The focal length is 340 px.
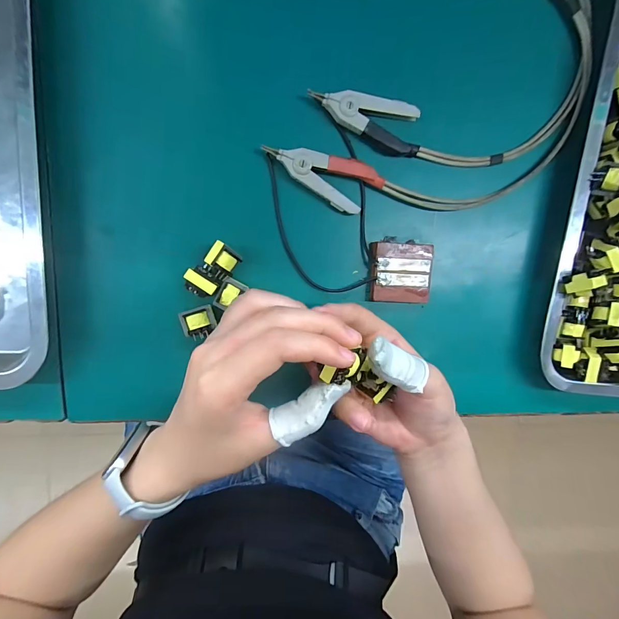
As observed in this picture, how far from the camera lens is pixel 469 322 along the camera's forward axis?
1.020 feet

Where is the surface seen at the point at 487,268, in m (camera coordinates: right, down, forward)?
(0.153, -0.035, 0.305)

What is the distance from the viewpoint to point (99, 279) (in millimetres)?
273

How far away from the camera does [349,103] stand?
26.3 centimetres

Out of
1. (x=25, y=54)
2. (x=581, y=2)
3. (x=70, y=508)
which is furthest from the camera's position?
(x=581, y=2)

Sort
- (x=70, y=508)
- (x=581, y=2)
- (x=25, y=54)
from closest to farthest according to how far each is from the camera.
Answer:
1. (x=25, y=54)
2. (x=70, y=508)
3. (x=581, y=2)

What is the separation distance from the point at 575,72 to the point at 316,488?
0.470 m

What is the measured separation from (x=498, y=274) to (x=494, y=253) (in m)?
0.019

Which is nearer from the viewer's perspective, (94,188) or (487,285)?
(94,188)

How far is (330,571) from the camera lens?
1.130ft

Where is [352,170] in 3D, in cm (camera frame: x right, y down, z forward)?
(3.3, -10.8, 27.2)

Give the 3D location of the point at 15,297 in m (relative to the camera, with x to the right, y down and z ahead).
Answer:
(-0.224, -0.009, 0.254)

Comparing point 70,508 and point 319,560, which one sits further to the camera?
point 319,560

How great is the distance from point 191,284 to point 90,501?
0.184 meters

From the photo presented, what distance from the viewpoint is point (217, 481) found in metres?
0.397

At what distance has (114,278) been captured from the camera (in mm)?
283

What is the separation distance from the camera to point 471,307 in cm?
30.8

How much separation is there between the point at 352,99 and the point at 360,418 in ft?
0.757

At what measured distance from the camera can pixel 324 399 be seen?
19.5 centimetres

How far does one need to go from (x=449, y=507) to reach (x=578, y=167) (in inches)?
11.60

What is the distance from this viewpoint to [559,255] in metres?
0.293

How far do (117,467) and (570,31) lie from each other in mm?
470

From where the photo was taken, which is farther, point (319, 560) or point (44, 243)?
point (319, 560)
